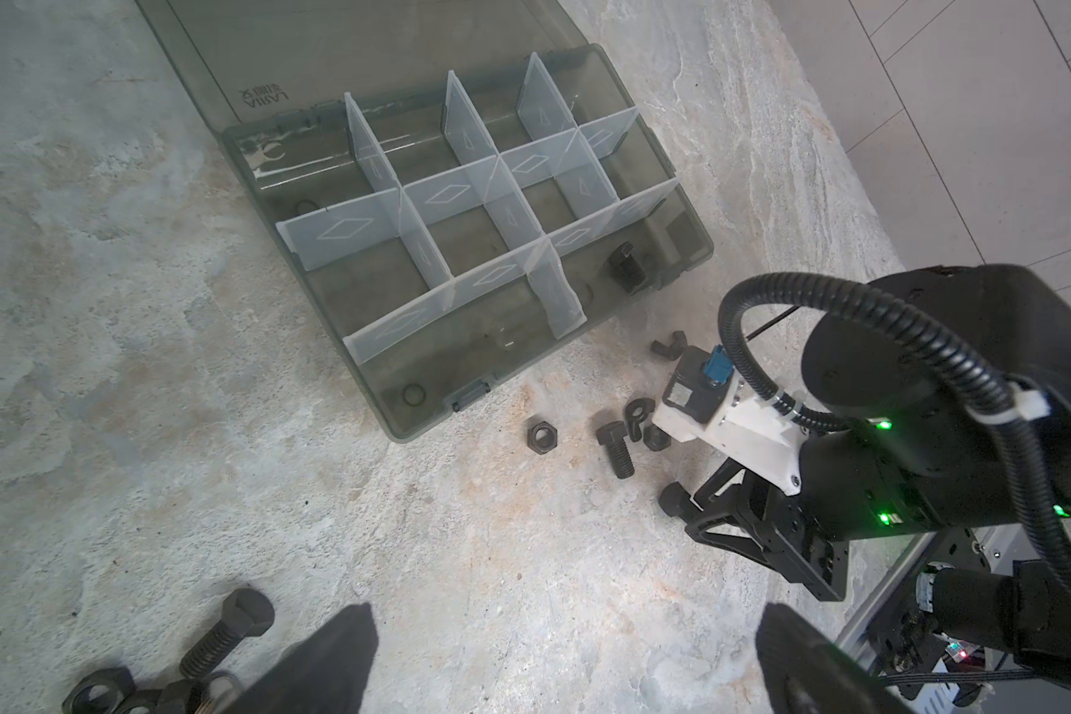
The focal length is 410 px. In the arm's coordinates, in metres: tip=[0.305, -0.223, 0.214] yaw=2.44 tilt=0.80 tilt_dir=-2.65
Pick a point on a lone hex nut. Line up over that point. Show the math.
Lone hex nut: pixel (542, 437)
Where the gripper would land: (455, 549)
Offset right in the picture ≈ 0.059 m
Offset up in the picture ≈ 0.073 m
Picture right, in the arm's axes = (cos(yaw), sin(yaw)) = (cos(2.44), sin(2.44)) = (-0.764, 0.645)
Picture up, in the arm's axes = (-sin(yaw), cos(yaw)) = (-0.645, -0.764)
Move = offset right × picture right + offset up × picture up = 0.059 × (-0.764, 0.645) + 0.073 × (-0.645, -0.764) = (-0.092, -0.018) m
Target = tip + move = (0.305, -0.223) + (-0.092, -0.018) = (0.213, -0.241) m
Length of the move = √((-0.092)² + (-0.018)²) = 0.094 m
Lined up before moving (within 0.02 m)? 0.094 ≥ 0.02, so no
